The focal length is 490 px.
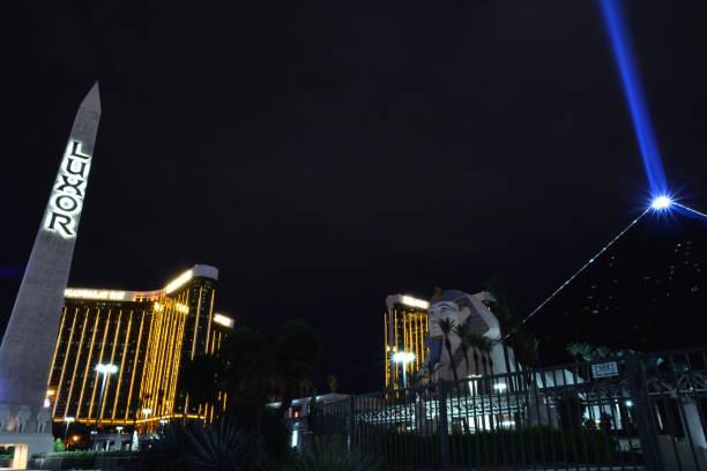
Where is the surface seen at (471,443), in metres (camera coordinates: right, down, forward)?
(2.39, 4.20, 9.97)

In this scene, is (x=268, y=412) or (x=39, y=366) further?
(x=39, y=366)

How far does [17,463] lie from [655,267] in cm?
5146

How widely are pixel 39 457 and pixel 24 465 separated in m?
3.87

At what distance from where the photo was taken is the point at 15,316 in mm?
34562

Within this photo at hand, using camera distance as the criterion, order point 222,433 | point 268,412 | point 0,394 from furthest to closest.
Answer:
point 0,394, point 268,412, point 222,433

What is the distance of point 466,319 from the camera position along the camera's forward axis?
6575cm

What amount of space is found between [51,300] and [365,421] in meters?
32.3

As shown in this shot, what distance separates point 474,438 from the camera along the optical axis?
995cm

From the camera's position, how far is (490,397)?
924cm

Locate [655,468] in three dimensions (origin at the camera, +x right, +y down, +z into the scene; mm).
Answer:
(4411, 3399, 7227)

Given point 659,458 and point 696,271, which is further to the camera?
point 696,271

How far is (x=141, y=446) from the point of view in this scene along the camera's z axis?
14.9m

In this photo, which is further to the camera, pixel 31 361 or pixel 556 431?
pixel 31 361

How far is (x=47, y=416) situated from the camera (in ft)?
117

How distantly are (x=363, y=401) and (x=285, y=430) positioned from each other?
4403mm

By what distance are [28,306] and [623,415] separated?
38358 millimetres

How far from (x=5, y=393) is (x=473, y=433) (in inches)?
1381

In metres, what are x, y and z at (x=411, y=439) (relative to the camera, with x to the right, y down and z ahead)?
(1.28, 4.46, 10.83)

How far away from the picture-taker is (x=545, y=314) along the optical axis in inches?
2411

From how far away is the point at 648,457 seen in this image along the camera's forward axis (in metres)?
7.30

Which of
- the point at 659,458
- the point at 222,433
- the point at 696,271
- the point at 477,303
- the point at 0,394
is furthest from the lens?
the point at 477,303

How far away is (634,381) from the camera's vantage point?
746 centimetres
